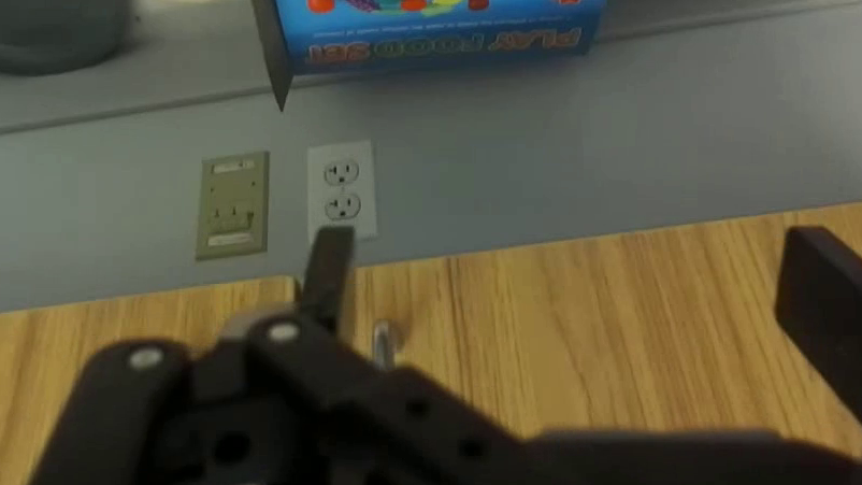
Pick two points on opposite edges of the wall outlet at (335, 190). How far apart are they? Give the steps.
Actual size ≈ 6.5 cm
Edge pixels: (307, 192), (374, 189)
Size in pixels = √((374 − 307)² + (192 − 189)²) = 67 px
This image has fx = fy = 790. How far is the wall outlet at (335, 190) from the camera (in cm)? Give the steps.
Distance = focal length × actual size ÷ size in pixels = 790 × 6.5 ÷ 67 = 76.6 cm
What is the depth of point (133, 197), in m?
0.795
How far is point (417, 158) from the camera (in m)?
0.771
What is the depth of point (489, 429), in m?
0.089
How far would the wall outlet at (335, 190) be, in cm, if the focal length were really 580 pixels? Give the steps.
Distance = focal length × actual size ÷ size in pixels = 580 × 6.5 ÷ 67 = 56.3 cm
